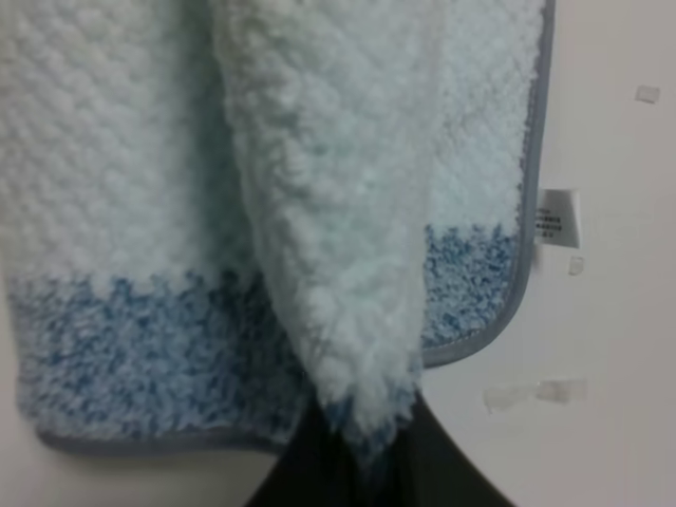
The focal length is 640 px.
Input: Give the depth of point (583, 130) relative to the camera. (Unit: inches) Just the number.
Output: 9.1
Input: Give the depth of point (192, 307) relative to the camera. (Unit: inches) Just the number.
Output: 6.7
Input: Give the depth of point (2, 359) relative to the camera. (Unit: inches) Just the number.
Output: 7.0
Input: Give the depth of point (148, 273) relative to the camera. (Unit: inches) Just the number.
Output: 6.5
Input: Give the depth of point (657, 386) relative to the camera. (Unit: inches) Just the number.
Output: 10.5
Input: Give the depth of point (18, 55) relative to the camera. (Unit: inches) Just the number.
Output: 6.0
